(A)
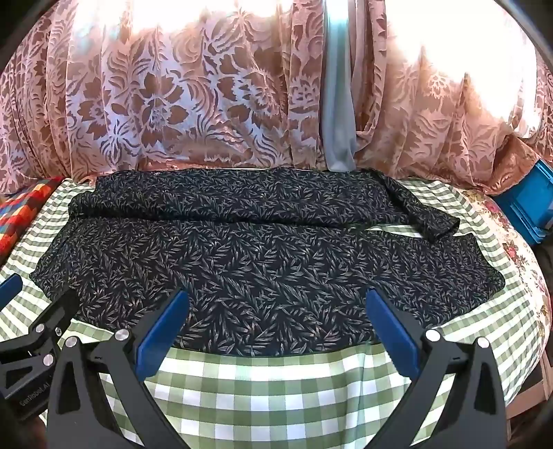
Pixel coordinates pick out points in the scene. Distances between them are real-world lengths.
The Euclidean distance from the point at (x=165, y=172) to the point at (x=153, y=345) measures 0.427 meters.
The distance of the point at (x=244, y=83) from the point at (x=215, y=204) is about 0.246 meters.
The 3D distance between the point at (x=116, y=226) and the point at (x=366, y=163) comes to 0.520 meters.
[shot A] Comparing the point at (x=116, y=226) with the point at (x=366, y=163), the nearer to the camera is the point at (x=116, y=226).
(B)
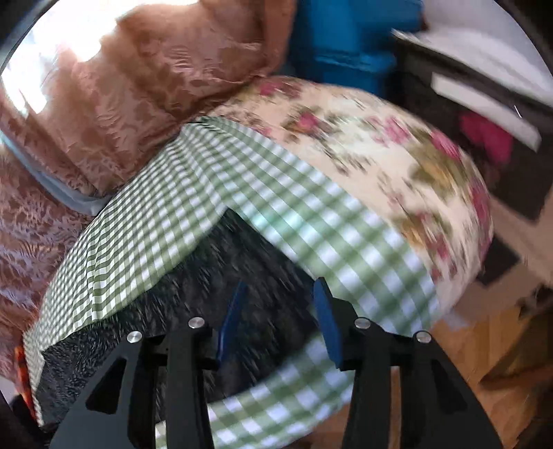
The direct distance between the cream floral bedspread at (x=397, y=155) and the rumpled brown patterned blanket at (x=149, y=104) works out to 0.485 meters.
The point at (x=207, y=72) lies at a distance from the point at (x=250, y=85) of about 0.116 meters.
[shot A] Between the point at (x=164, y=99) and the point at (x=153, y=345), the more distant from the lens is the point at (x=164, y=99).
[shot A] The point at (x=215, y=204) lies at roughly 0.296 meters from the camera.
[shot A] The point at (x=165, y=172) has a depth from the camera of 0.407 meters.
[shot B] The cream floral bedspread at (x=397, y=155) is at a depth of 0.212 meters.
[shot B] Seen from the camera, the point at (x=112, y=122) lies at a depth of 0.308 meters.
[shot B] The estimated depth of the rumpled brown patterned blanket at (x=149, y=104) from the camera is 0.346 meters.
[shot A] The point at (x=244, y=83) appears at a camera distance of 0.328 meters.
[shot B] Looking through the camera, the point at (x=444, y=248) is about 0.152 meters away.
